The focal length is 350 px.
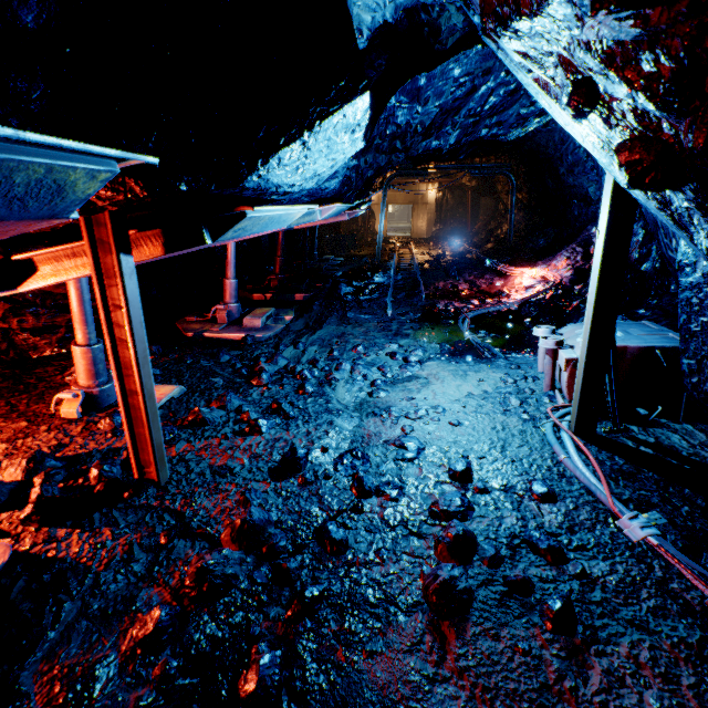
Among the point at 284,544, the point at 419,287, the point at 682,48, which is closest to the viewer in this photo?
the point at 682,48

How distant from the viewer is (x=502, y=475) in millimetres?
3062

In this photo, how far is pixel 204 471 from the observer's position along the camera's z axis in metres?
2.98

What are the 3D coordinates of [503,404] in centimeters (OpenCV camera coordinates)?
(175, 59, 414)

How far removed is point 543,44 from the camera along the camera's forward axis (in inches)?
47.0

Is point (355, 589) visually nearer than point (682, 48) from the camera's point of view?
No

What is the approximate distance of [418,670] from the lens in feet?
5.86

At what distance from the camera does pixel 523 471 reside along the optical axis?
3.09 m

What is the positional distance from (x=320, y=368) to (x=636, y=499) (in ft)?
12.4

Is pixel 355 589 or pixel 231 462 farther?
pixel 231 462

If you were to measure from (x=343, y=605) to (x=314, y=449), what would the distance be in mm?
1413

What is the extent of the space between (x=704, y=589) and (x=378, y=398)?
3.02m

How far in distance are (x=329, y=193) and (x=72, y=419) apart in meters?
4.12

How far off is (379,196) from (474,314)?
20.7 metres

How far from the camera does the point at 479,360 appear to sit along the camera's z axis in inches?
218

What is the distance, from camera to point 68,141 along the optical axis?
977mm

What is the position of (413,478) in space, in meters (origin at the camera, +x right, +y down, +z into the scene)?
(0.51, 1.07, 3.05)

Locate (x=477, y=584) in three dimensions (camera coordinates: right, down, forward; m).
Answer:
(0.76, 1.42, 2.19)

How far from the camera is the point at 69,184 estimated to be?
1187 mm

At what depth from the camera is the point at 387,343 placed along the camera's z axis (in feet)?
20.0

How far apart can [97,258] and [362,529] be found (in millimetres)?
2491

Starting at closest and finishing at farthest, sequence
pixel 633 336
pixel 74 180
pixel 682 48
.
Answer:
pixel 682 48 < pixel 74 180 < pixel 633 336

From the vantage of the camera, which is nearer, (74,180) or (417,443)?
(74,180)
